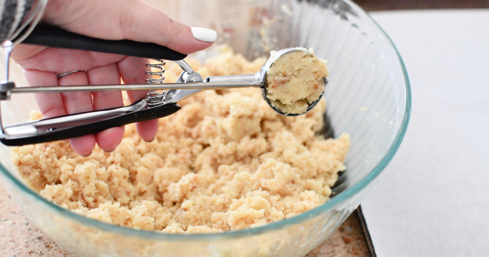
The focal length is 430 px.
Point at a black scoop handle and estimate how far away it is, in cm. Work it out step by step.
Location: (98, 44)
Edges: (29, 35), (186, 56)
Span in pixels = √((186 − 29)² + (56 − 35)²) = 158 px
Actual span ≈ 8.8 cm
Distance = focal length × actual span / span in pixels = 430 × 8.8 / 158 = 23.9 cm
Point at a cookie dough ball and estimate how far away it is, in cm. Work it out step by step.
Location: (296, 81)
Edges: (276, 107), (315, 55)
Span in pixels = √((315 − 276)² + (107 − 55)²) = 65 px
Actual span ≈ 4.1 cm
Distance = focal length × actual span / span in pixels = 430 × 4.1 / 65 = 27.1 cm
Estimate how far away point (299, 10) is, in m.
0.36
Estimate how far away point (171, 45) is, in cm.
25.7
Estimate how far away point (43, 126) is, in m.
0.23
